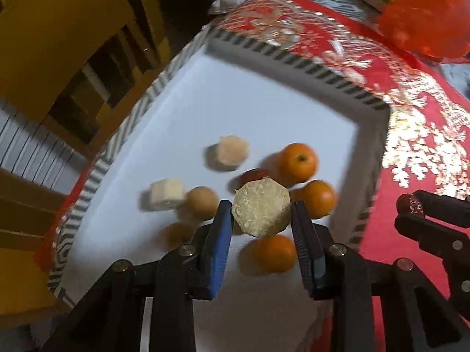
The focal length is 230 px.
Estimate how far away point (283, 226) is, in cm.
11.2
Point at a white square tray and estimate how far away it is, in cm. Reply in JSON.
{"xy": [250, 89], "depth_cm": 23.6}
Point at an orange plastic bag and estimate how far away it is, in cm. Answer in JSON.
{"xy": [434, 19], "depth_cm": 23.5}
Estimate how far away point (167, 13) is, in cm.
65.8
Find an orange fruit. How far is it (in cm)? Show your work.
Location: (297, 162)
Edges: (277, 166), (318, 159)
Apparent size = √((318 - 277)² + (166 - 159)²) = 42 px
Actual size ≈ 3.5 cm
Depth = focal length × actual size / apparent size = 230 × 3.5 / 42 = 19.2 cm
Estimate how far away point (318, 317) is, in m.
0.153
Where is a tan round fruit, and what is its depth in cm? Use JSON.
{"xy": [201, 200], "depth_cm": 16.7}
